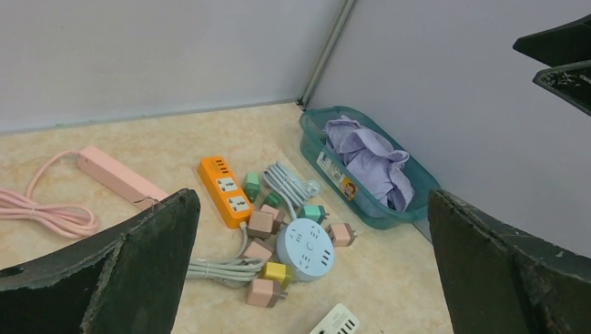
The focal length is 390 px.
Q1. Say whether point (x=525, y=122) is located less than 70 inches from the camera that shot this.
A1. yes

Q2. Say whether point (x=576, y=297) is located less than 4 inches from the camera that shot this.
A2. yes

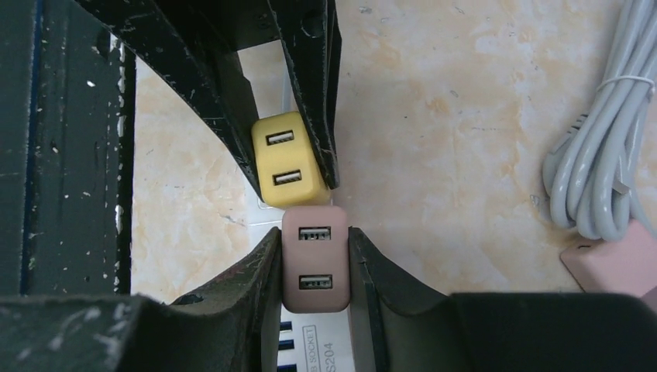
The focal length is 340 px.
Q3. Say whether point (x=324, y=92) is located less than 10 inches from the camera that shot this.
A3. yes

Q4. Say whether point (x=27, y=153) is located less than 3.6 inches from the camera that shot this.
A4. no

